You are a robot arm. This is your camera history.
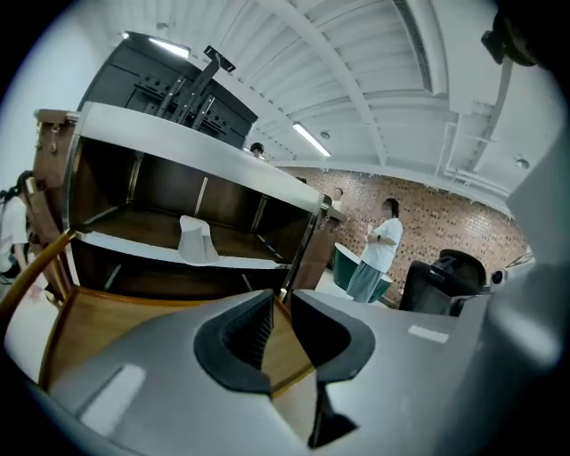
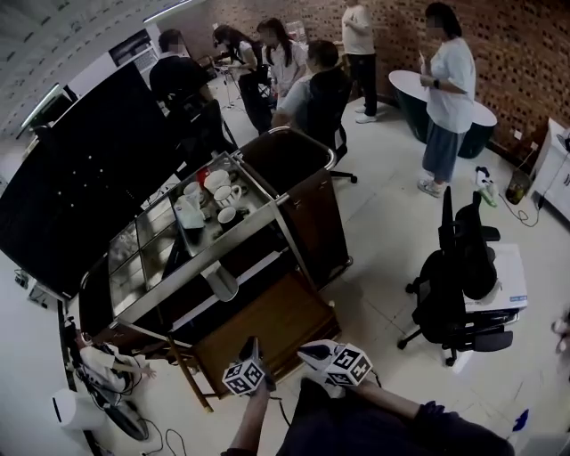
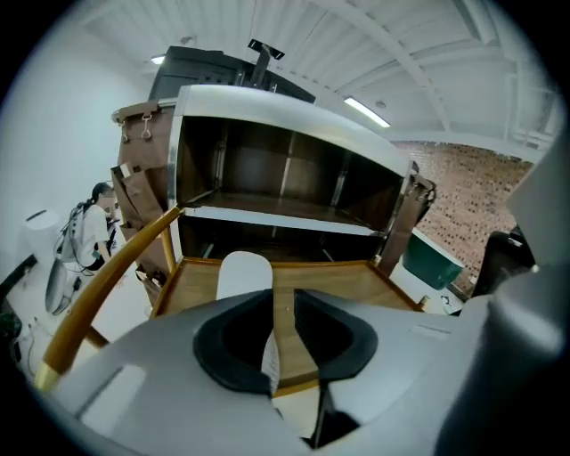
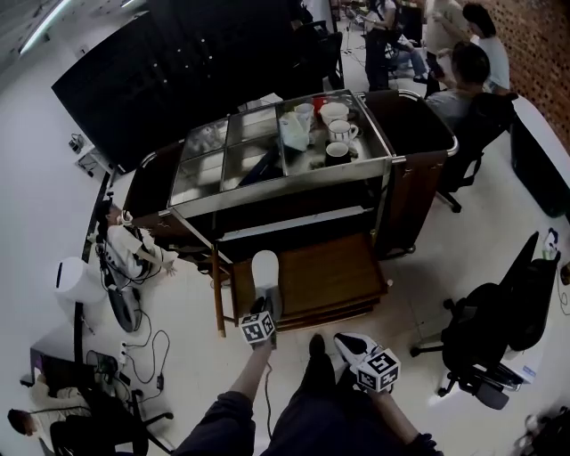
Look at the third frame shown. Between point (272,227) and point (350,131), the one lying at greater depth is point (272,227).
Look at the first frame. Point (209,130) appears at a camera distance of 0.717 m.
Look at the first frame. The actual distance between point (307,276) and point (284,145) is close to 4.558 m.
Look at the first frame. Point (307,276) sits 0.683 m from the camera.
